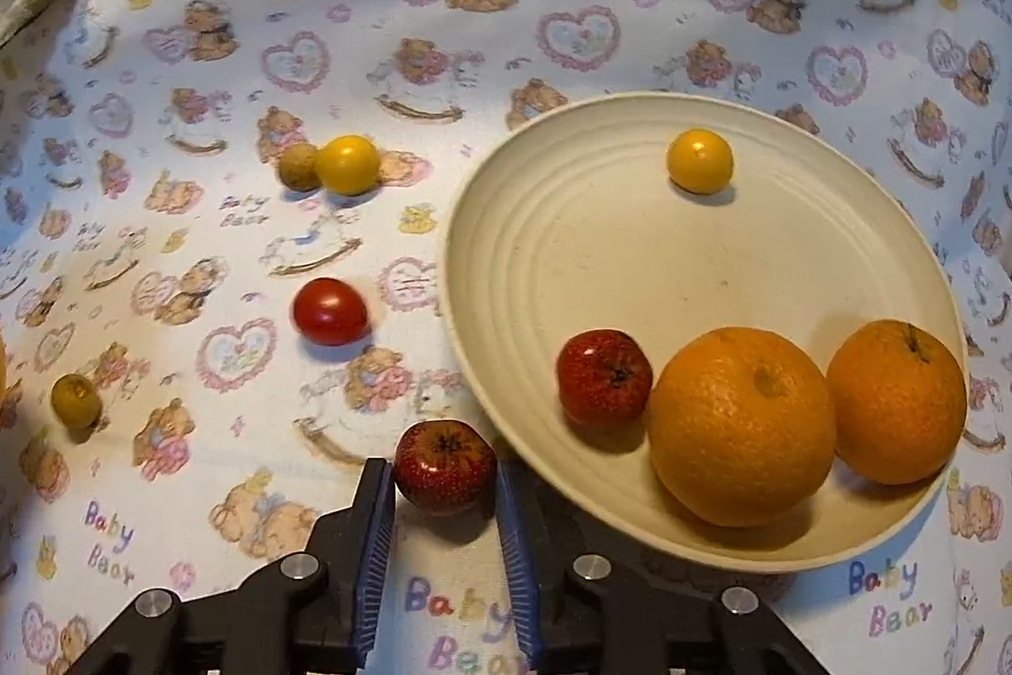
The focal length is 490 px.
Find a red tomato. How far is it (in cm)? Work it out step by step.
Position in the image: (331, 311)
Edge pixels: (312, 279), (345, 345)
Size in pixels = sqrt((345 - 312)**2 + (345 - 279)**2) = 74 px
Real size ~ 2.5 cm
Depth = focal length * real size / size in pixels = 490 * 2.5 / 74 = 16.6 cm
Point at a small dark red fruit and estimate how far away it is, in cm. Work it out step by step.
Position in the image: (445, 465)
Edge pixels: (393, 467), (495, 467)
Size in pixels = 495 - 393 = 102 px
Real size ~ 2.6 cm
Depth = focal length * real size / size in pixels = 490 * 2.6 / 102 = 12.5 cm
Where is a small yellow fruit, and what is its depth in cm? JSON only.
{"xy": [701, 161], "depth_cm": 16.4}
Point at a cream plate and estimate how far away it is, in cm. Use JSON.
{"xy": [573, 231], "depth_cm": 17.5}
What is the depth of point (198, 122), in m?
0.229
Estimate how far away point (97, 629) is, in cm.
12.0
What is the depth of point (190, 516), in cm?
14.2
